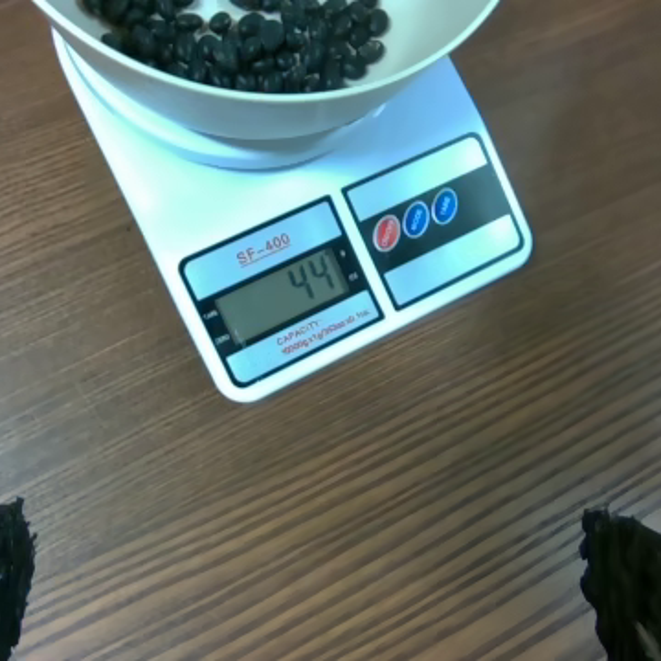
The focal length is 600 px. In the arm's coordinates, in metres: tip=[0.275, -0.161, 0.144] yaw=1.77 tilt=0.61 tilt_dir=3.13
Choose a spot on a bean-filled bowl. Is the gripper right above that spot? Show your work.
Bean-filled bowl: pixel (276, 72)
Going straight down, the gripper lands at: (264, 463)
Error right in the picture ≈ -0.001 m
Error up in the picture ≈ 0.145 m
Picture right, in the arm's axes = (cos(yaw), sin(yaw)) = (cos(1.77), sin(1.77)) = (-0.198, 0.980)
Picture up, in the arm's axes = (-sin(yaw), cos(yaw)) = (-0.980, -0.198)
Move = error right × picture right + error up × picture up = -0.001 × (-0.198, 0.980) + 0.145 × (-0.980, -0.198) = (-0.142, -0.030) m
Goal = tip + move = (0.275, -0.161) + (-0.142, -0.030) = (0.133, -0.191) m
Length of the move = √((-0.142)² + (-0.030)²) = 0.145 m
Lined up (within 0.02 m)? 0.145 ≥ 0.02, so no
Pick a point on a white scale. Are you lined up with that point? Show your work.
White scale: pixel (313, 250)
Going straight down, the gripper lands at: (264, 463)
Error right in the picture ≈ 0.016 m
Error up in the picture ≈ 0.086 m
Picture right, in the arm's axes = (cos(yaw), sin(yaw)) = (cos(1.77), sin(1.77)) = (-0.198, 0.980)
Picture up, in the arm's axes = (-sin(yaw), cos(yaw)) = (-0.980, -0.198)
Move = error right × picture right + error up × picture up = 0.016 × (-0.198, 0.980) + 0.086 × (-0.980, -0.198) = (-0.087, -0.001) m
Goal = tip + move = (0.275, -0.161) + (-0.087, -0.001) = (0.188, -0.162) m
Length of the move = √((-0.087)² + (-0.001)²) = 0.087 m
Lined up (within 0.02 m)? 0.087 ≥ 0.02, so no
